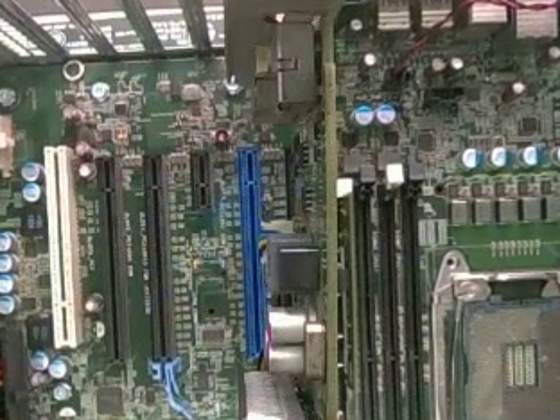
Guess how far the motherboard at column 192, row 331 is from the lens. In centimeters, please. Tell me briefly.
The motherboard at column 192, row 331 sits 31 cm from the camera.
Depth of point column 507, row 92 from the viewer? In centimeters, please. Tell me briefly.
Point column 507, row 92 is at a depth of 31 cm.
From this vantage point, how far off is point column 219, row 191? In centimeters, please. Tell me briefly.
The distance between the lens and point column 219, row 191 is 31 cm.
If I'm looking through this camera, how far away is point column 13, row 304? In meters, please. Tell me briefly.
From where the picture was taken, point column 13, row 304 is about 0.30 m away.
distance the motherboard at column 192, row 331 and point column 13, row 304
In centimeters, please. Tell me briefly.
Straight-line distance, the motherboard at column 192, row 331 to point column 13, row 304: 8 cm.
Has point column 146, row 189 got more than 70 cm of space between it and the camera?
No
